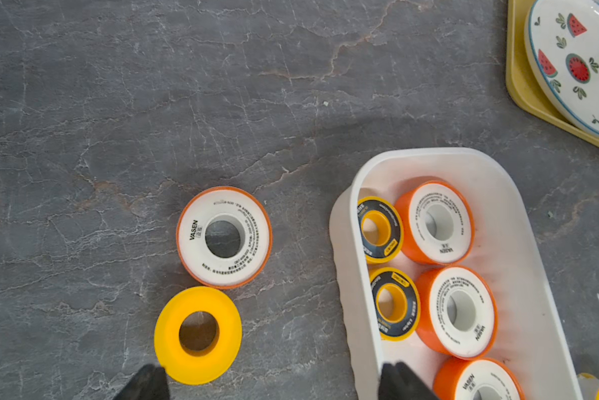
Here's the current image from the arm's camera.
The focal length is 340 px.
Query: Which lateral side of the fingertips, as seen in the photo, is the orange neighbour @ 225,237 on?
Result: left
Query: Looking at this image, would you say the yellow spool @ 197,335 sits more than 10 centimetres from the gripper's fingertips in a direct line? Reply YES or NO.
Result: YES.
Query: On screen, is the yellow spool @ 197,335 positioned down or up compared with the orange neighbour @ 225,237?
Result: down
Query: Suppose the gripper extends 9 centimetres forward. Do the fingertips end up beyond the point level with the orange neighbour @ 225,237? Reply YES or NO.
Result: NO.
